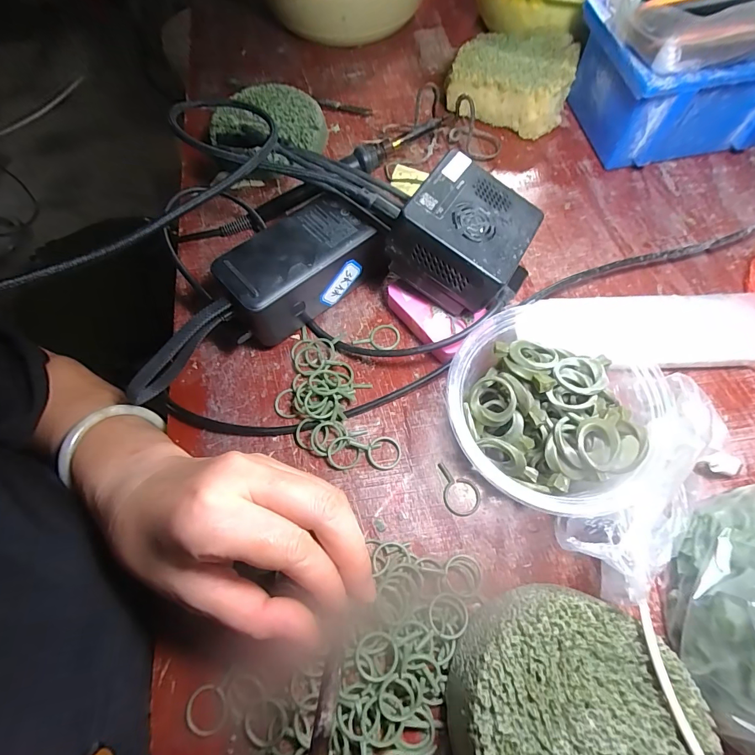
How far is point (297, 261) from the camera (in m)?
0.266
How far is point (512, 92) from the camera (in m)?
0.356
